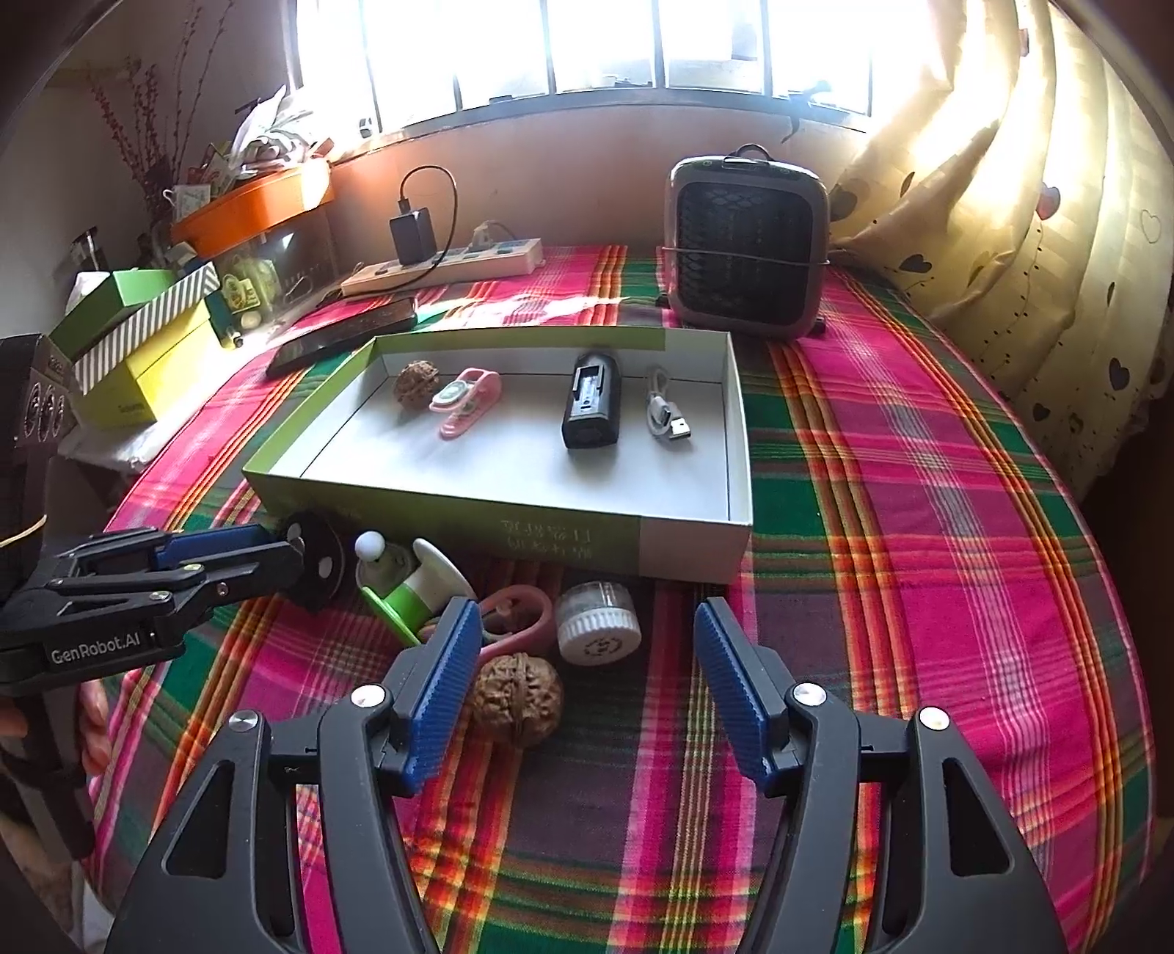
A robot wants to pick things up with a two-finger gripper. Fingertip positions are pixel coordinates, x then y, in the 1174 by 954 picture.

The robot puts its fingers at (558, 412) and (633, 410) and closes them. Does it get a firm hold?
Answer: Yes

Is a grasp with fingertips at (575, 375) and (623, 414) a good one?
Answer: No

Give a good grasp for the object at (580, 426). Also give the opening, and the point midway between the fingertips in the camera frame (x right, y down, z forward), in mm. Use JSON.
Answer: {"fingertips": [[552, 410], [640, 409]], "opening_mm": 48, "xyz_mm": [7, -45, 243]}

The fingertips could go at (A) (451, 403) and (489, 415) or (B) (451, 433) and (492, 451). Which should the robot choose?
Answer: A

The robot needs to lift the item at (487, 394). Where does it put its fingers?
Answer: [[429, 443], [504, 382]]

